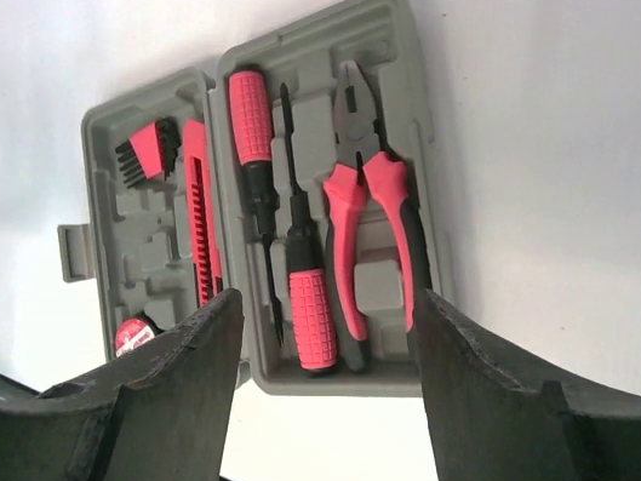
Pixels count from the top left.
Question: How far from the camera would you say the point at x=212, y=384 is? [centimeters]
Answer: 10.9cm.

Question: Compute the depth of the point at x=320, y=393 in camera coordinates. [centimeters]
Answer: About 25.4cm.

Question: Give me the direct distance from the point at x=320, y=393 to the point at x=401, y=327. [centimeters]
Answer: Looks like 5.8cm.

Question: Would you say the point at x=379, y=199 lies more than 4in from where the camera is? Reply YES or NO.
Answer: YES.

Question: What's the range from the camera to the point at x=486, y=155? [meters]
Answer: About 0.231m.

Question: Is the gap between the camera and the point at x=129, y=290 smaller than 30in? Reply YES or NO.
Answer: YES.

